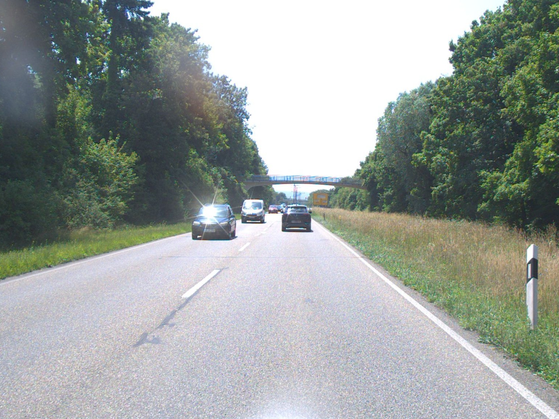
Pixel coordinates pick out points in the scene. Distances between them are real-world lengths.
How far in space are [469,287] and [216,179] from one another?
63.7 m

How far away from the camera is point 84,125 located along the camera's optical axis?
41.6 metres

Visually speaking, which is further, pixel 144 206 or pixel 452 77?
pixel 452 77

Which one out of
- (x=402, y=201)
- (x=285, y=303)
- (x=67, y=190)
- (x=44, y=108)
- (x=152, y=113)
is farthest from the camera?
(x=402, y=201)

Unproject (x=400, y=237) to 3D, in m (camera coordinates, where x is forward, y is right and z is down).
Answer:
(22.16, 4.60, 1.01)

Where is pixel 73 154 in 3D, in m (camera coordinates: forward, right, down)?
(35.73, -12.28, -3.16)

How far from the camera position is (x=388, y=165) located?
6857 cm

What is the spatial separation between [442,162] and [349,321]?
39.9 metres

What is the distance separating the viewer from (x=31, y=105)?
104ft

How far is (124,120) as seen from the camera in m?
47.9

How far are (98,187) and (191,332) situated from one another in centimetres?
2691

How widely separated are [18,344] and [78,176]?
2407cm

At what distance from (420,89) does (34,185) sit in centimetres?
5151

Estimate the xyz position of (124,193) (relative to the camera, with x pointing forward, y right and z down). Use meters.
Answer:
(35.07, -9.11, -0.92)

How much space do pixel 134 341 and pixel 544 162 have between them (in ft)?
79.3

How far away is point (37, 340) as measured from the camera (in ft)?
22.2

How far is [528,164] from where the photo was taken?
31.4 meters

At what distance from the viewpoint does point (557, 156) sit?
23372 millimetres

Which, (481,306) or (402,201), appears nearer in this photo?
(481,306)

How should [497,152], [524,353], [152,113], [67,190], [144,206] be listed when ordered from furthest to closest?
[152,113], [497,152], [144,206], [67,190], [524,353]

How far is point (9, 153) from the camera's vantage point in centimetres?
2941

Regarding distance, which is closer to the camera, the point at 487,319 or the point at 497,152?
the point at 487,319

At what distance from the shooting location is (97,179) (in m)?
33.4
